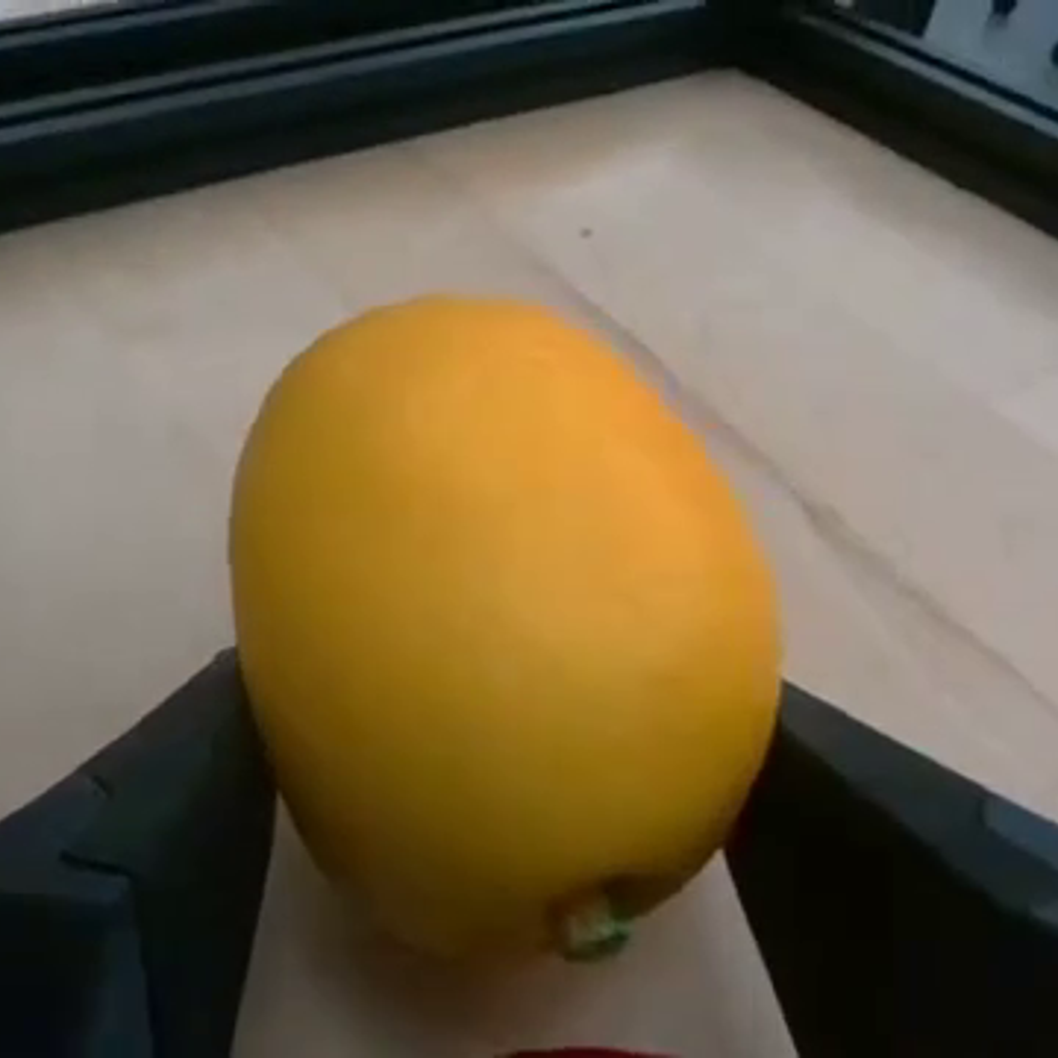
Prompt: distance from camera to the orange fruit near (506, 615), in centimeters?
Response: 7 cm

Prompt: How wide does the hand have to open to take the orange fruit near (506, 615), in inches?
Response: 2 in

